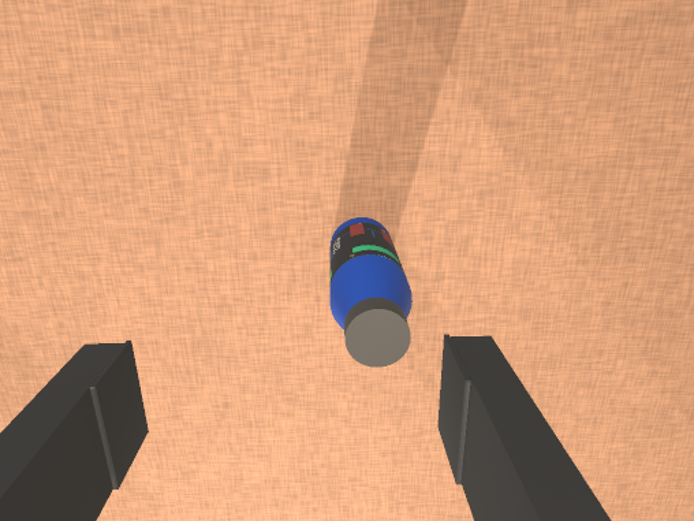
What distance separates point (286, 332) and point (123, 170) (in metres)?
0.162

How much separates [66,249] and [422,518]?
37.2 cm

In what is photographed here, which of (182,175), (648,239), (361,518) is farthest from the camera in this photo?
(361,518)

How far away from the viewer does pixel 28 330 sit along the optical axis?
1.201 feet

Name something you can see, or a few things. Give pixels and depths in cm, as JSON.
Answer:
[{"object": "bottle", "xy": [369, 293], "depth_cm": 23.8}]

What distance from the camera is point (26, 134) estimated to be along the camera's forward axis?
319mm

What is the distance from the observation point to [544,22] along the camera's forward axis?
12.18 inches

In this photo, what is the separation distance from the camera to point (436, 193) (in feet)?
1.121

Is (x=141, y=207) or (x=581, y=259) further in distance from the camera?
(x=581, y=259)

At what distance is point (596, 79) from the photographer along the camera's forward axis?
1.054 ft

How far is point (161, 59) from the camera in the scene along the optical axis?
0.308 m

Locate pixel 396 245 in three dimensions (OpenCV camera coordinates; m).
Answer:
(0.035, -0.010, 0.353)

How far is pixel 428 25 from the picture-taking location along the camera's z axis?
0.307 m

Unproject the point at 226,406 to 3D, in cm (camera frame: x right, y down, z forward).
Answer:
(-9.8, 11.9, 39.4)

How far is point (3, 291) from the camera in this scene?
355 mm

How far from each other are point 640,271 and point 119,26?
38.5cm

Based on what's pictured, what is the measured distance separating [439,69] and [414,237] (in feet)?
0.358
